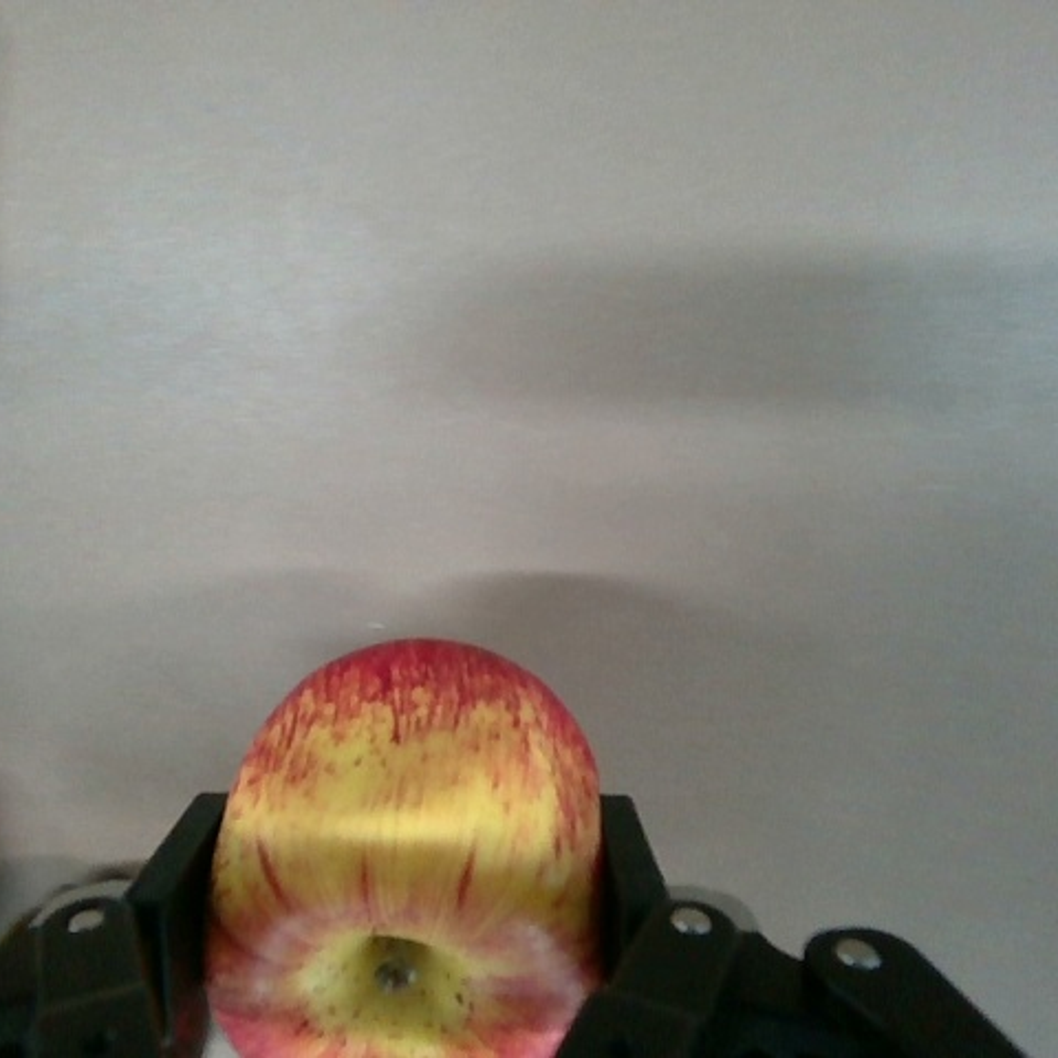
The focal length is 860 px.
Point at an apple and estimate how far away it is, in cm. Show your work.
Pixel: (406, 858)
Edges: (217, 848), (598, 848)
Size in the image = 598 - 217 = 381 px
Actual size ≈ 5.7 cm
Distance from the camera = focal length · actual size / size in the image = 860 · 5.7 / 381 = 12.9 cm
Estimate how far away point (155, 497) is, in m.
0.214
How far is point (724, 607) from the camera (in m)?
0.209
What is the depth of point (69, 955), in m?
0.104
